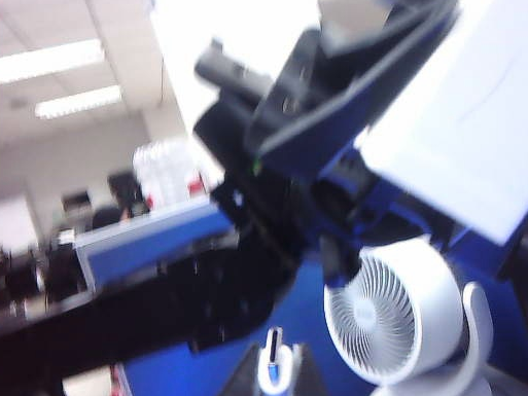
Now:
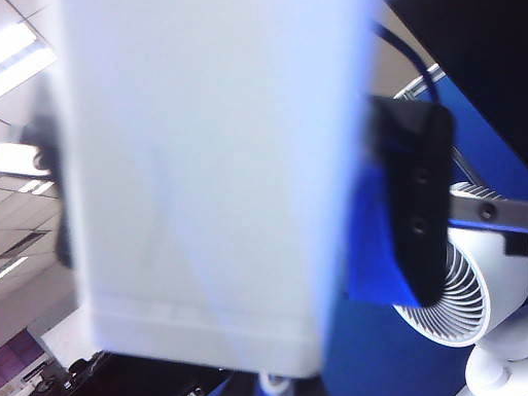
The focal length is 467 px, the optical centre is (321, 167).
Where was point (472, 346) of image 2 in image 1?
[381, 385]
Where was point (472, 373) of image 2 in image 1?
out of view
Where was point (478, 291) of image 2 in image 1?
[411, 338]
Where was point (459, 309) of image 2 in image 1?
[388, 348]
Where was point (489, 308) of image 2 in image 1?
[416, 356]
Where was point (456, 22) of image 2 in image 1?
hidden
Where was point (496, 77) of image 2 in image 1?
hidden
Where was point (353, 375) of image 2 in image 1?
hidden
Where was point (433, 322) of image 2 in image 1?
[360, 352]
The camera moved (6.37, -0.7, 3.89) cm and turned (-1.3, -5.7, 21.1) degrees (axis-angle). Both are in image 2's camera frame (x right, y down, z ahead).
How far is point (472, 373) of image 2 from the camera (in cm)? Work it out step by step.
Same point in image 1: out of view, so can't triangulate
Depth: about 71.4 cm
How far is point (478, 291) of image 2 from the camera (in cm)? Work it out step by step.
Same point in image 1: (411, 338)
Lens distortion: small
Corrected for the turn = (411, 338) rotated by (1.3, 5.7, -21.1) degrees = (514, 278)
Disparity in x = 514 - 478 = 36 px
Pixels from centre = 514 - 321 = 193 px
Depth = (focal length * move right - pixels from centre * move ahead) / disparity = (467 * 6.37 - 193 * 3.89) / 36 = (2974.79 - 750.77) / 36 = 2224.02 / 36 = 61.8 cm
